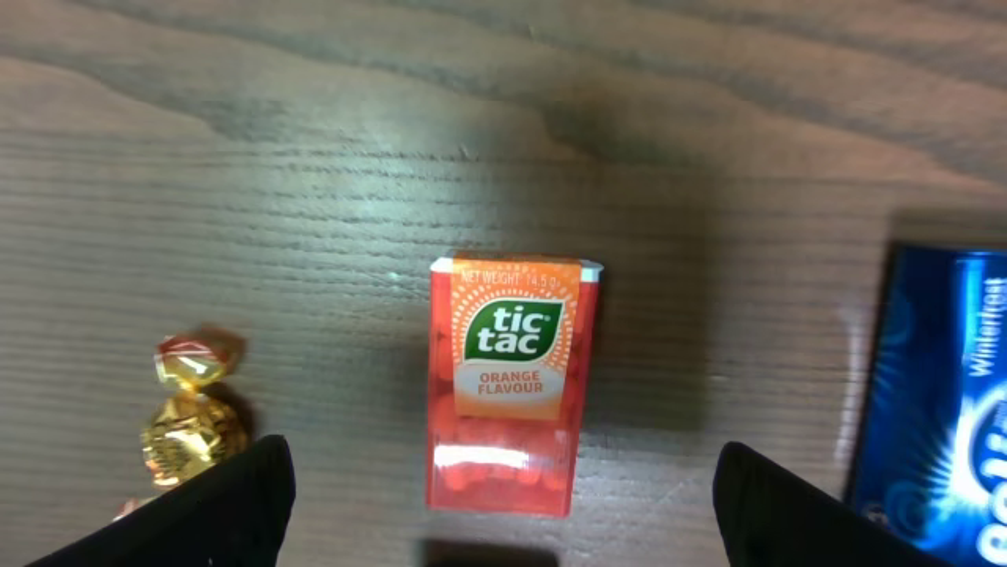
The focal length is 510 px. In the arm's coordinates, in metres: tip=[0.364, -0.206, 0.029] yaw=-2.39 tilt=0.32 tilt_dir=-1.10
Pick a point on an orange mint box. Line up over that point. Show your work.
Orange mint box: at (512, 386)
Spot straight below the gripper: (491, 417)
Offset right in the image ~ 0.005 m
Offset up in the image ~ 0.009 m
Image right, in the arm's axes = (cos(yaw), sin(yaw)) = (cos(-2.39), sin(-2.39)) = (-0.731, -0.683)
Image up, in the arm's axes = (-sin(yaw), cos(yaw)) = (0.683, -0.731)
Move = offset right * image right + offset up * image up = 0.005 * (-0.731, -0.683) + 0.009 * (0.683, -0.731) = (0.002, -0.010) m
Goal = tip + move = (0.364, -0.206) + (0.002, -0.010) = (0.366, -0.216) m
Length of the move = sqrt(0.002**2 + (-0.010)**2) = 0.010 m
Lined up before moving (within 0.02 m)? 0.010 < 0.02, so yes
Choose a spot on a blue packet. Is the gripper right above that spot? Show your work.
Blue packet: at (944, 392)
Spot straight below the gripper: (491, 417)
Offset right in the image ~ 0.098 m
Offset up in the image ~ 0.011 m
Image right, in the arm's axes = (cos(yaw), sin(yaw)) = (cos(-2.39), sin(-2.39)) = (-0.731, -0.683)
Image up, in the arm's axes = (-sin(yaw), cos(yaw)) = (0.683, -0.731)
Move = offset right * image right + offset up * image up = 0.098 * (-0.731, -0.683) + 0.011 * (0.683, -0.731) = (-0.064, -0.075) m
Goal = tip + move = (0.364, -0.206) + (-0.064, -0.075) = (0.300, -0.281) m
Length of the move = sqrt((-0.064)**2 + (-0.075)**2) = 0.099 m
Lined up (within 0.02 m)? 0.099 >= 0.02, so no
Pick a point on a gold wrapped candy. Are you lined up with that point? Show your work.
Gold wrapped candy: at (194, 413)
Spot straight below the gripper: (491, 417)
Offset right in the image ~ -0.073 m
Offset up in the image ~ 0.000 m
Image right, in the arm's axes = (cos(yaw), sin(yaw)) = (cos(-2.39), sin(-2.39)) = (-0.731, -0.683)
Image up, in the arm's axes = (-sin(yaw), cos(yaw)) = (0.683, -0.731)
Move = offset right * image right + offset up * image up = -0.073 * (-0.731, -0.683) + 0.000 * (0.683, -0.731) = (0.053, 0.050) m
Goal = tip + move = (0.364, -0.206) + (0.053, 0.050) = (0.417, -0.156) m
Length of the move = sqrt(0.053**2 + 0.050**2) = 0.073 m
Lined up (within 0.02 m)? 0.073 >= 0.02, so no
